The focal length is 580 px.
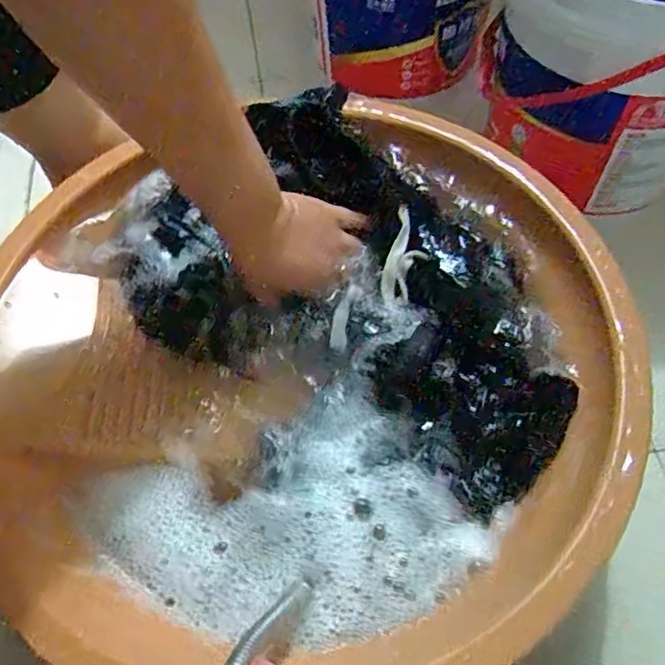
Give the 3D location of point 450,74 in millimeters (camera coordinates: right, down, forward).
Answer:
(142, -312, 694)

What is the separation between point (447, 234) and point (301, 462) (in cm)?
23.3

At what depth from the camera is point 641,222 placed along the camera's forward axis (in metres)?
0.633

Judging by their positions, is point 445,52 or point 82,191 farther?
point 445,52

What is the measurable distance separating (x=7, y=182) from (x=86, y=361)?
0.445 meters

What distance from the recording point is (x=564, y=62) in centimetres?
50.2

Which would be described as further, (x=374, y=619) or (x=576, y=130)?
(x=576, y=130)

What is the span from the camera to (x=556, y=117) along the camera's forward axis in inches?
21.59

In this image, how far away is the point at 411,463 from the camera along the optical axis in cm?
41.9

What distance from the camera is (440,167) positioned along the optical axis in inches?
20.52

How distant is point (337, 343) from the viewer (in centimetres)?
44.7

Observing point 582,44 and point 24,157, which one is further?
point 24,157

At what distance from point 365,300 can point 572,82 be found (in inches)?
10.91

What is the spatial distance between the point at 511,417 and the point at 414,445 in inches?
3.14

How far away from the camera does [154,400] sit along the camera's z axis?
1.460 feet

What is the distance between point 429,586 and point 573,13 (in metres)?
0.451

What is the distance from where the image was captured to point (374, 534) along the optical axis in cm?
38.9

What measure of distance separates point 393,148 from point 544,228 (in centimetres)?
15.3

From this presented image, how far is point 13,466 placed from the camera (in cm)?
40.6

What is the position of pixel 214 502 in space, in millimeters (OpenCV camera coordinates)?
(-85, 122, 414)

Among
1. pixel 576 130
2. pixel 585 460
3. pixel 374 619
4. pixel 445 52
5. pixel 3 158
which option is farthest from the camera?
pixel 3 158

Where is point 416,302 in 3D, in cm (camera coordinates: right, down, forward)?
(6.8, -2.4, 46.3)

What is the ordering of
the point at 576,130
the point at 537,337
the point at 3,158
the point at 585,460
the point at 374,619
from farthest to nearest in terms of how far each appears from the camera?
the point at 3,158 → the point at 576,130 → the point at 537,337 → the point at 585,460 → the point at 374,619
